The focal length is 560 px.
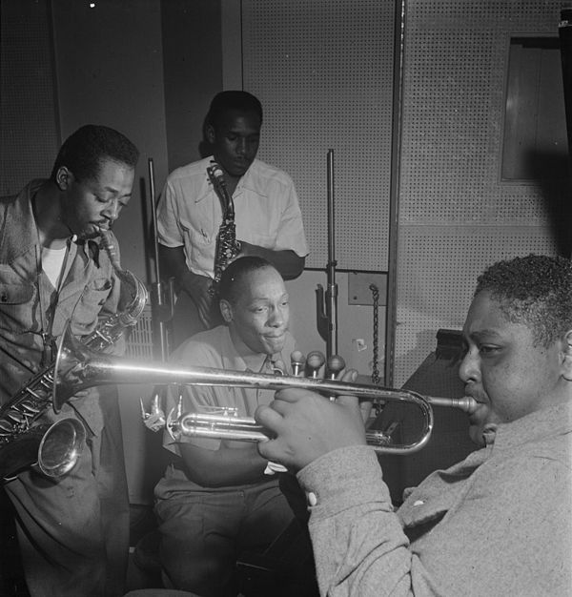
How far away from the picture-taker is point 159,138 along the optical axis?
338 centimetres

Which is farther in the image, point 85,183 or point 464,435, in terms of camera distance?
point 464,435

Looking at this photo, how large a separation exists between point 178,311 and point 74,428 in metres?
0.98

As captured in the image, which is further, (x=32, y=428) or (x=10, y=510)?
(x=10, y=510)

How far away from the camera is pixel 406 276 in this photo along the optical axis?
3.57 meters

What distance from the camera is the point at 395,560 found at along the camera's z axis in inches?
50.3

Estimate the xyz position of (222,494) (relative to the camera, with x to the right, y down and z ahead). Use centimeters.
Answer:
(-31, 96, 275)

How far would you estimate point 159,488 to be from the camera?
2.76 metres

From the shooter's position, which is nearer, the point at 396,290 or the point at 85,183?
the point at 85,183

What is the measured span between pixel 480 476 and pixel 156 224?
2495mm

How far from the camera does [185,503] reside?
271 centimetres

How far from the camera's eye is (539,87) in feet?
10.9

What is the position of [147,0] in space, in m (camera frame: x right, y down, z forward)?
(-0.79, -1.70, 3.20)

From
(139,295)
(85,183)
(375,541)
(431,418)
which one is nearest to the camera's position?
(375,541)

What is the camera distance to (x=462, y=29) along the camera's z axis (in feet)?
10.2

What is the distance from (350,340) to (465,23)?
1.96m

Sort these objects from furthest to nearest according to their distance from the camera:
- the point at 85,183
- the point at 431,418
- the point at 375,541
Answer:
the point at 85,183 → the point at 431,418 → the point at 375,541

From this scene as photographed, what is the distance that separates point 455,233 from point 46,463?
259 centimetres

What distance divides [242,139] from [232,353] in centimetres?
121

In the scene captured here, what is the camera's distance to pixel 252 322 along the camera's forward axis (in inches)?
114

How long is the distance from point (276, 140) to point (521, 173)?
150 cm

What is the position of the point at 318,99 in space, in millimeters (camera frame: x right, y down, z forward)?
(193, -1166, 3279)

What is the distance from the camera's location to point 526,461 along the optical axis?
1.28 meters
